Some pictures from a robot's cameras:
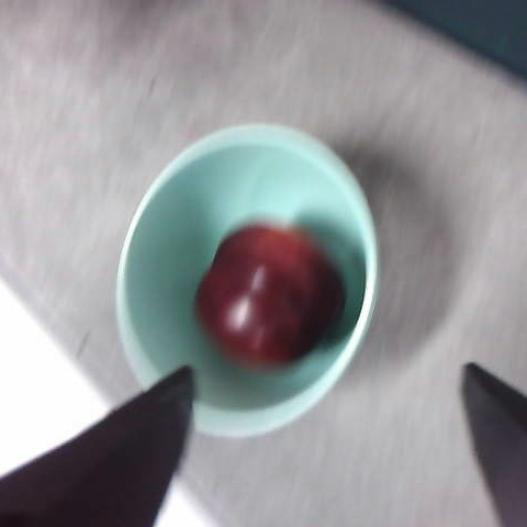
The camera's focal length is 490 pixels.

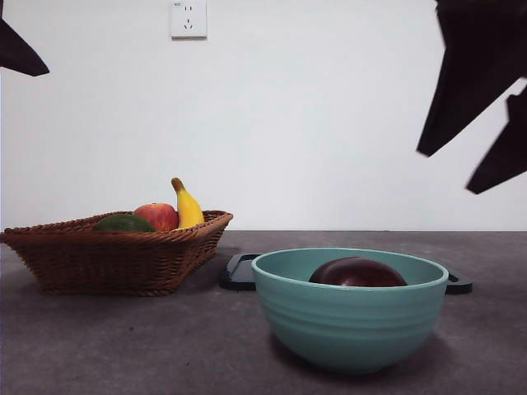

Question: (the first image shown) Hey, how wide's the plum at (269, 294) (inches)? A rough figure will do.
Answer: 2 in

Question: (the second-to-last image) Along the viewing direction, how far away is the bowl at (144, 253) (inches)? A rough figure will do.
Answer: 9 in

